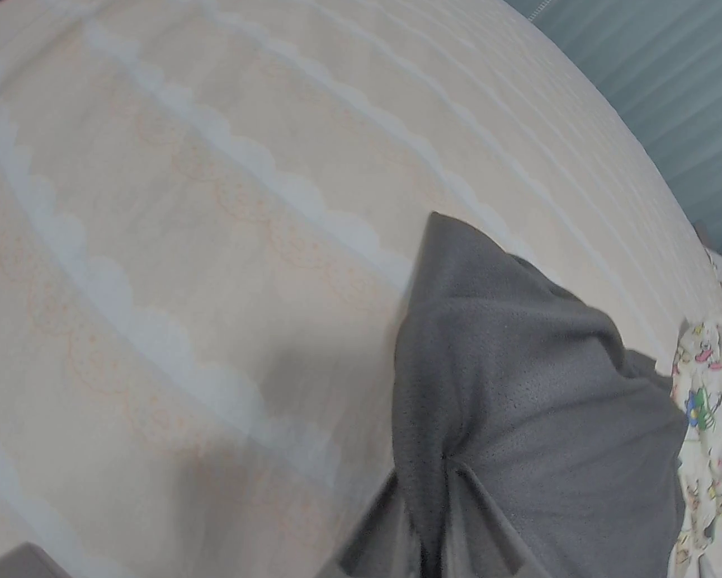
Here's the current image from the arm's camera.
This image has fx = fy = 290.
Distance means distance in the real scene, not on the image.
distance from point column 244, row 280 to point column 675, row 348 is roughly 0.460 m
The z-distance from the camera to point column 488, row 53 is 0.289 m.
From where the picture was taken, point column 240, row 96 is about 0.132 m away.
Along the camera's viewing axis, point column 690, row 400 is 0.176 m out.
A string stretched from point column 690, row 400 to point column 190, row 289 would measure 0.441 m.
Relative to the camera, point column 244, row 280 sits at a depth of 0.102 m.
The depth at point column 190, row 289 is 0.095 m.
